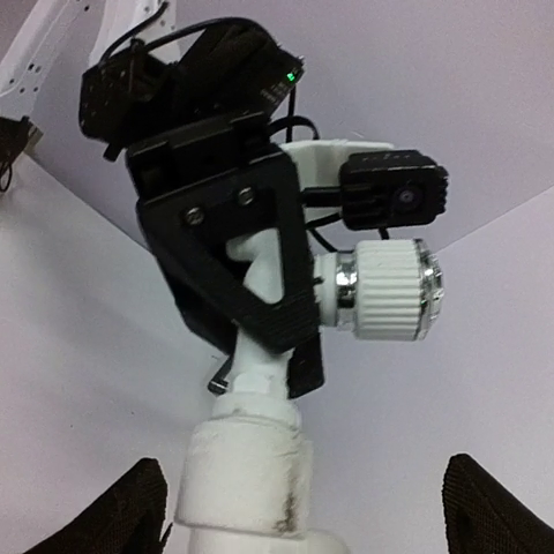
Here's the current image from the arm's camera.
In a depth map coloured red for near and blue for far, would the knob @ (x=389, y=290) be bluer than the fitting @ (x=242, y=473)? Yes.
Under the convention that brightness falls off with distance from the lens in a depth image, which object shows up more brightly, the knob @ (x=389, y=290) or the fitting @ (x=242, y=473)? The fitting.
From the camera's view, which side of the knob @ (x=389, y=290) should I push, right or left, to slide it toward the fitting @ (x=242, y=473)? Right.
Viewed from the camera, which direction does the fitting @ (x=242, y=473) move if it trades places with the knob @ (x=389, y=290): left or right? Right.
